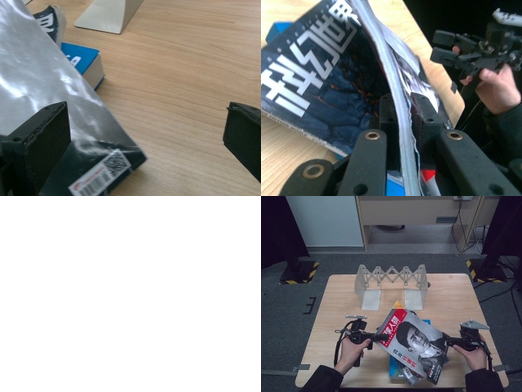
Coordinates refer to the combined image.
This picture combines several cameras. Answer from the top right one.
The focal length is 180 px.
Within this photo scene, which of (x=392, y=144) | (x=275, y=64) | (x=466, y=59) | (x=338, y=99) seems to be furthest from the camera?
(x=466, y=59)

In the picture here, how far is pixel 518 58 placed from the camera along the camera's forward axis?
0.31m

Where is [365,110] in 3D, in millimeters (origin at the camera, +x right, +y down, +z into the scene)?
(-28, 13, 186)

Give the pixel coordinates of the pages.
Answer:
(403,106)

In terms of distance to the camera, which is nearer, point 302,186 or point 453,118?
point 302,186

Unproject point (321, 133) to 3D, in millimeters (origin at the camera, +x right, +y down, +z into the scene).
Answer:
(-57, 29, 143)

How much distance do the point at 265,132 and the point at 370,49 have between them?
0.15 metres

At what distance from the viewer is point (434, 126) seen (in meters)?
0.08

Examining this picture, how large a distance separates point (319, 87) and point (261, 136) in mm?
70

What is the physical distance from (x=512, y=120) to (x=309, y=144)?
35.6 centimetres

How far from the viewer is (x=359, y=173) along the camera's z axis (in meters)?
0.05

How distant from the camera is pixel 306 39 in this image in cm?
16.8

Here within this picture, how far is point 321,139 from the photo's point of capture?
141mm

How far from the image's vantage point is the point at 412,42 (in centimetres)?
46.2

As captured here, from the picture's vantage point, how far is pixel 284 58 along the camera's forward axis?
0.475 ft

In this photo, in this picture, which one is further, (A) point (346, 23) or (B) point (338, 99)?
(A) point (346, 23)

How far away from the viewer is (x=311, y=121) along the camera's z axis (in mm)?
141

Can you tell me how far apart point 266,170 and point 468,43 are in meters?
0.36
